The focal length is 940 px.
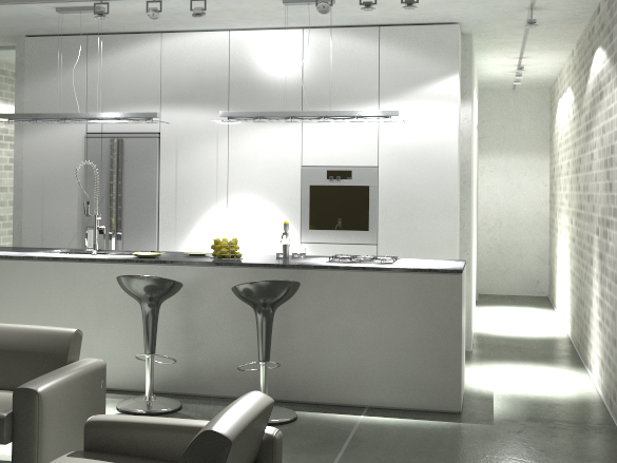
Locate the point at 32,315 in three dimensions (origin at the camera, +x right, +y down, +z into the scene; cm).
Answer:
(-209, 64, 705)

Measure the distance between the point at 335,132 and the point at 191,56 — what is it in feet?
5.12

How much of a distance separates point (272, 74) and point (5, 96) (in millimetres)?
3150

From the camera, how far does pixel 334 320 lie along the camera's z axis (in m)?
6.61

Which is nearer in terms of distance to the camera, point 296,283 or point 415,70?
point 296,283

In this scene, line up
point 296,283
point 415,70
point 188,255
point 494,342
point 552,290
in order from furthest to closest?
point 552,290
point 494,342
point 415,70
point 188,255
point 296,283

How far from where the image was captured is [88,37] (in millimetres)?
8883

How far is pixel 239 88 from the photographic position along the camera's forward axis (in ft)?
28.3

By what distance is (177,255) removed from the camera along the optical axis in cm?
729

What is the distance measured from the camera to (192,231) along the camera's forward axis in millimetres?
8760

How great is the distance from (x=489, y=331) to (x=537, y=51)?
304 cm

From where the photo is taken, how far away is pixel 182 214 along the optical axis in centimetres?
877

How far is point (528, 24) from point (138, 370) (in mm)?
4104

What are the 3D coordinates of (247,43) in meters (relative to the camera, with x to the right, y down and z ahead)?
(-0.57, -1.74, 8.59)

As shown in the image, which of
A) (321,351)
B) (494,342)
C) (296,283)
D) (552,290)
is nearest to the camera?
(296,283)

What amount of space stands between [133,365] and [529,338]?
4.65 meters

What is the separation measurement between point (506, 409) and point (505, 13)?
327 cm

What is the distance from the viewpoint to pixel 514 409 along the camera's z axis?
6.66 m

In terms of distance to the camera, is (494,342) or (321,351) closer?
(321,351)

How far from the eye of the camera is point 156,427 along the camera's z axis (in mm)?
3888

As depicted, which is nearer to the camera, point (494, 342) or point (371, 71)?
point (371, 71)

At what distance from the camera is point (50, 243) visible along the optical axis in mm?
9045

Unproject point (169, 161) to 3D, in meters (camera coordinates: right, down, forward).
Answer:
(-1.32, -0.66, 8.78)
